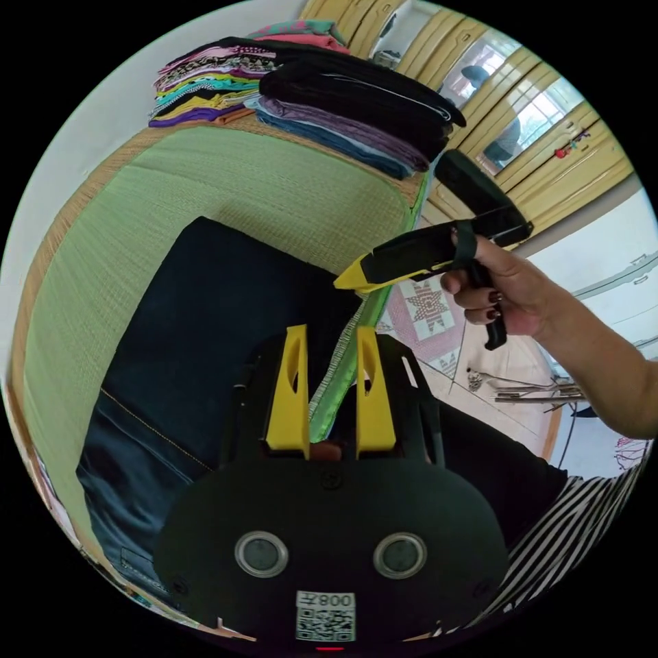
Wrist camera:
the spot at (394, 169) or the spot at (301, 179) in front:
spot at (301, 179)
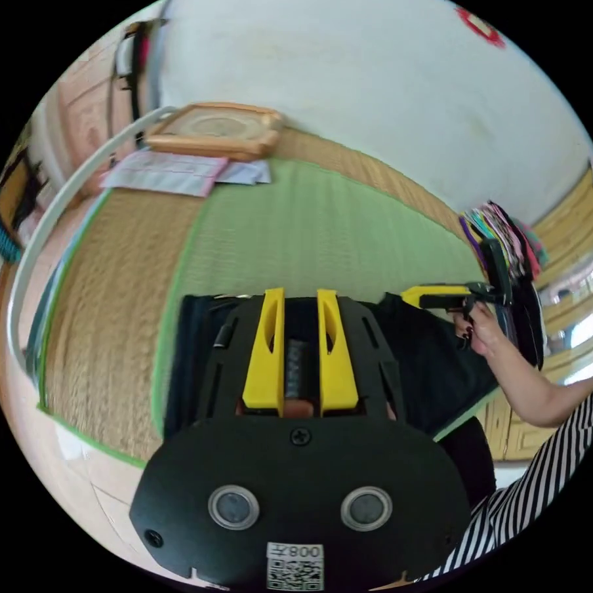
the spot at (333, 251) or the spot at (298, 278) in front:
spot at (298, 278)
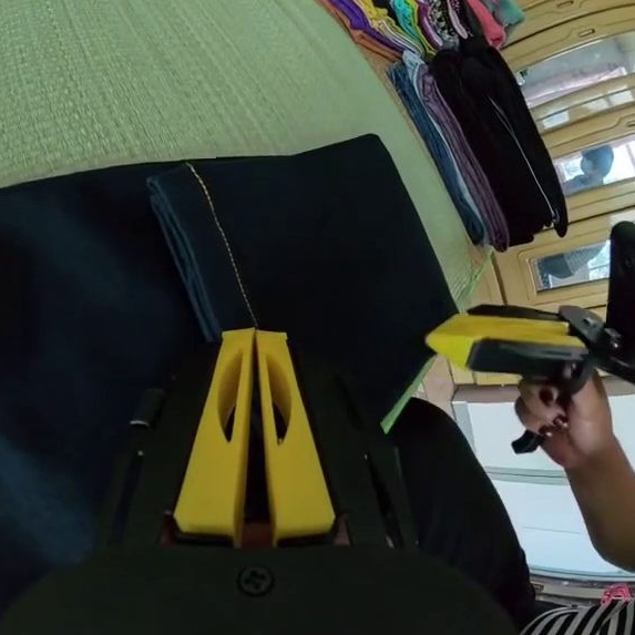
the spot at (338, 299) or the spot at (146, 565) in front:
spot at (146, 565)
